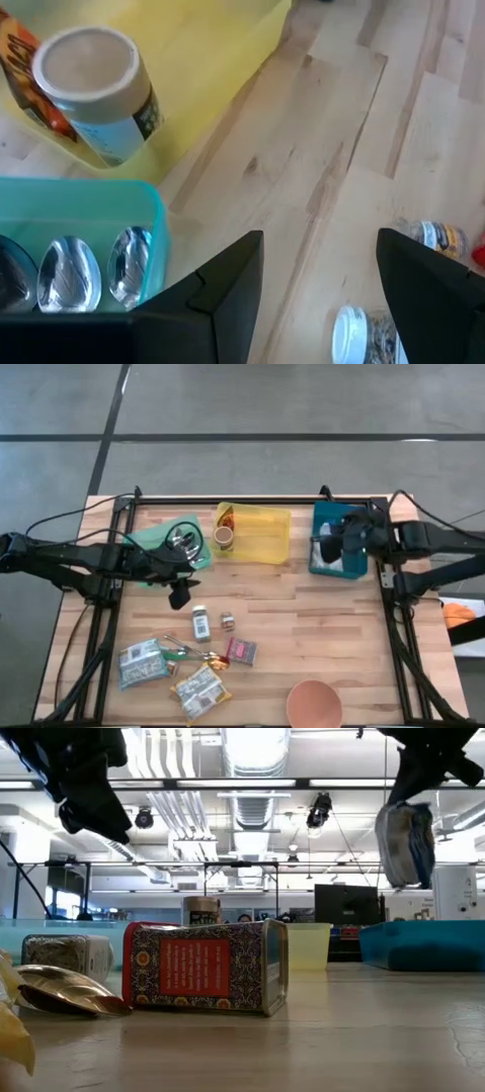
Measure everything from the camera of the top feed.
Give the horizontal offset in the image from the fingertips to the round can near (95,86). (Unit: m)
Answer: Just about 0.124 meters to the left.
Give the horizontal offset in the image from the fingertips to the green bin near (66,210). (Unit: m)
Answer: Just about 0.183 meters to the left.
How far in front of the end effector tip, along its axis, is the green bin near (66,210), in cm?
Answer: Still 13.0 centimeters.
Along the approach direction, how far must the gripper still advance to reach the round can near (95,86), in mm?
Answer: Roughly 99 millimeters.
